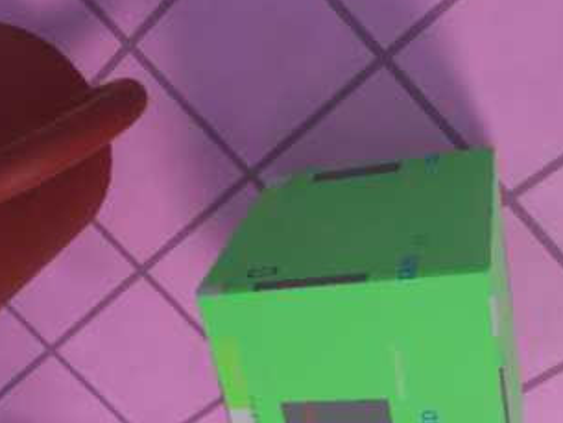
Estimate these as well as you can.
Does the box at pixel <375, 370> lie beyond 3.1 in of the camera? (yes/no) Yes
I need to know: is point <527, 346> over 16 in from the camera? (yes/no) No
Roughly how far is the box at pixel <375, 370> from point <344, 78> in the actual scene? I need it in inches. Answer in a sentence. It comes to 3.6 in.
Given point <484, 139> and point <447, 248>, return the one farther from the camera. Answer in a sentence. Point <484, 139> is the farther one.
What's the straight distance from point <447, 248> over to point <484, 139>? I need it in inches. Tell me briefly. About 2.6 in, straight-line.
